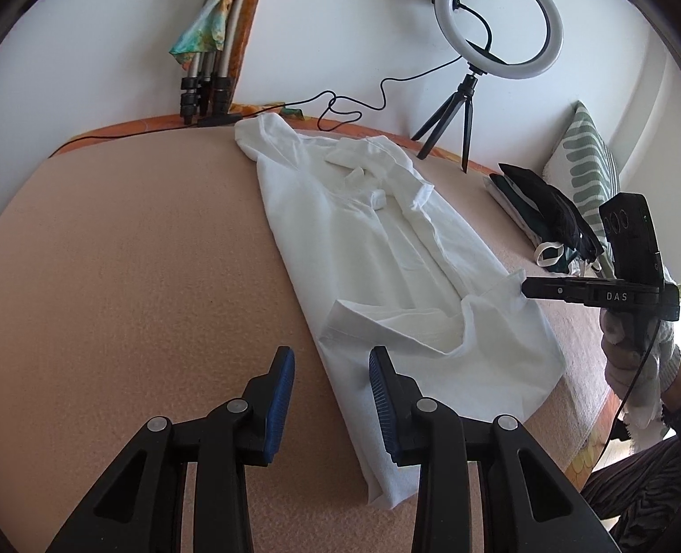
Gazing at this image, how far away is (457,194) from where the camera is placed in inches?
15.01

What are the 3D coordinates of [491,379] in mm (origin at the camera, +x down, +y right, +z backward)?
(72, 108, -163)

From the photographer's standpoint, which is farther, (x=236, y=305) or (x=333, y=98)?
(x=333, y=98)

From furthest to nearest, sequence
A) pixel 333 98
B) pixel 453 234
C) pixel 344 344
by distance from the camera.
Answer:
pixel 333 98, pixel 453 234, pixel 344 344

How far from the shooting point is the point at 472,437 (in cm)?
6.5

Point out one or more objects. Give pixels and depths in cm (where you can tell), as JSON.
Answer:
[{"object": "tripod", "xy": [467, 88], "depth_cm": 37.6}, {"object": "peach blanket", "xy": [137, 277], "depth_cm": 14.4}, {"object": "patterned cushion", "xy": [586, 166]}, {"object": "colourful cloth", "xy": [204, 34]}, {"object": "cable", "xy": [374, 108]}, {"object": "white shirt", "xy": [382, 255], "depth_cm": 20.0}]

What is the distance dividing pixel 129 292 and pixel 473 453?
0.20 meters

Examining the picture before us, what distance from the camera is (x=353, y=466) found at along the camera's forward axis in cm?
11.3

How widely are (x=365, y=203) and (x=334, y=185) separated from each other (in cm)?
3.9

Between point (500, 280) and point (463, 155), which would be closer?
point (500, 280)

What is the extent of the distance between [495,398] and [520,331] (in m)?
0.07

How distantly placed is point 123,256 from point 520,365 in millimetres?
314

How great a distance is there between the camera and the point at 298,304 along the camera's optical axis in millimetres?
168

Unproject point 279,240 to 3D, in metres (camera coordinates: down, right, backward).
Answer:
(-0.026, -0.044, -0.193)

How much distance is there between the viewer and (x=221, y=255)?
17.7 centimetres

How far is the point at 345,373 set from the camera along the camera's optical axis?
13.3 centimetres

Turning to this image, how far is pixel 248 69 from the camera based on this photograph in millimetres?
338

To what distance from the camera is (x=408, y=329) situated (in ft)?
0.54
